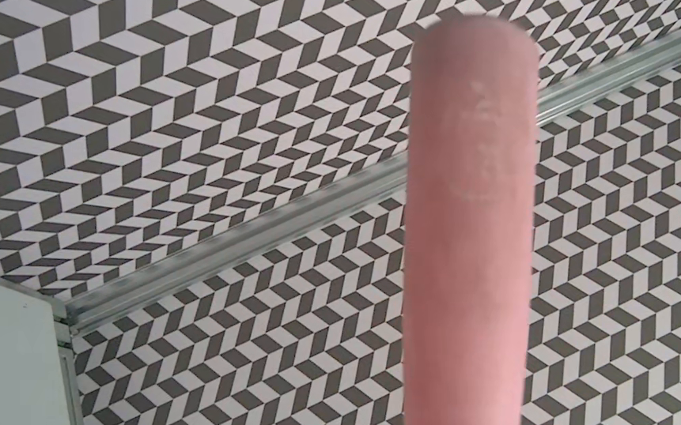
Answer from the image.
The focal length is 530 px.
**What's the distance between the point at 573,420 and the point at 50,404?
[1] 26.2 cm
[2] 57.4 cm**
2

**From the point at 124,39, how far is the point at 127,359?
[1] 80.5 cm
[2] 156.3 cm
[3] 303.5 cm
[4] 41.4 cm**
4

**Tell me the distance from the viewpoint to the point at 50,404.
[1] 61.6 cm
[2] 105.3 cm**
1

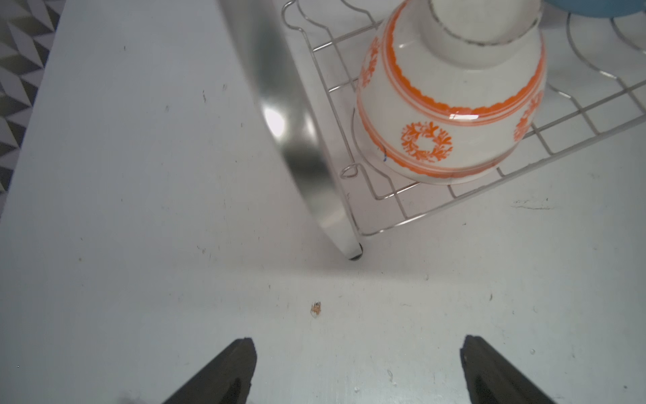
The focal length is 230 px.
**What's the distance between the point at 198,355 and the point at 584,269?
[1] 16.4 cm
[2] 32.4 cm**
2

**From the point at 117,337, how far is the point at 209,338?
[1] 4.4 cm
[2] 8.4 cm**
2

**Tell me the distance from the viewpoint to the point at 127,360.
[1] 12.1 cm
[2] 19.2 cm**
2

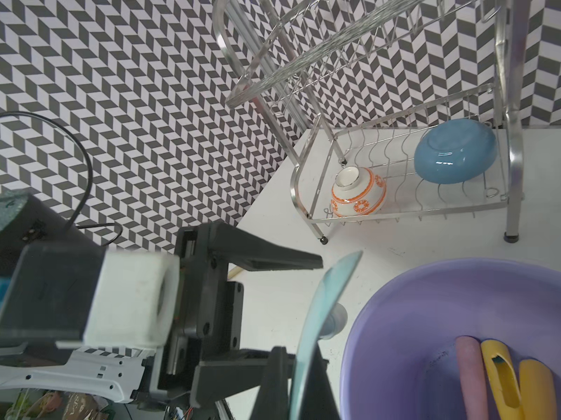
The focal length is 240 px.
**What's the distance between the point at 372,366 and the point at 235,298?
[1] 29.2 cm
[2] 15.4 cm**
2

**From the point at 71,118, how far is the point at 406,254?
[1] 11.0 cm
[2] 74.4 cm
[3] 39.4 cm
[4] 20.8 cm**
2

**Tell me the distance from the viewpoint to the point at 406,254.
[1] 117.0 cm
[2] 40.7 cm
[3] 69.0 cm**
2

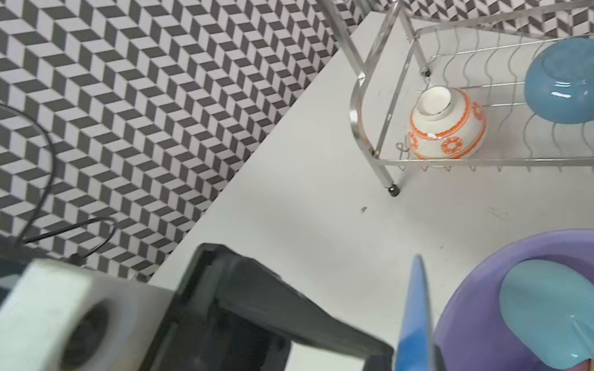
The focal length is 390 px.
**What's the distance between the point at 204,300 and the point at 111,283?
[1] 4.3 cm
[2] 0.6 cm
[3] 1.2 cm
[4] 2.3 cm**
1

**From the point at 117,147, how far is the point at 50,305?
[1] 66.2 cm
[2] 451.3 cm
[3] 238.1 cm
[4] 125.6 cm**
1

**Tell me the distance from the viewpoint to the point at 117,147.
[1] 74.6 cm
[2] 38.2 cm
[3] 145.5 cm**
1

